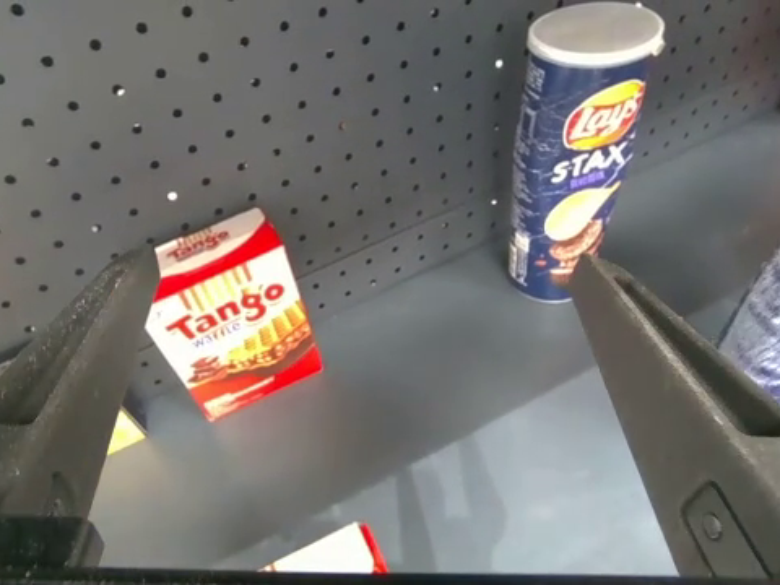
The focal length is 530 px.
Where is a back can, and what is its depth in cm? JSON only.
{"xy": [582, 155], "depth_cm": 34.7}
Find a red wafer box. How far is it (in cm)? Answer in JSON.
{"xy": [236, 312], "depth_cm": 35.6}
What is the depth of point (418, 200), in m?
0.436
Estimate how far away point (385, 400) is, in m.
0.405
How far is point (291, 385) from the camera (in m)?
0.431
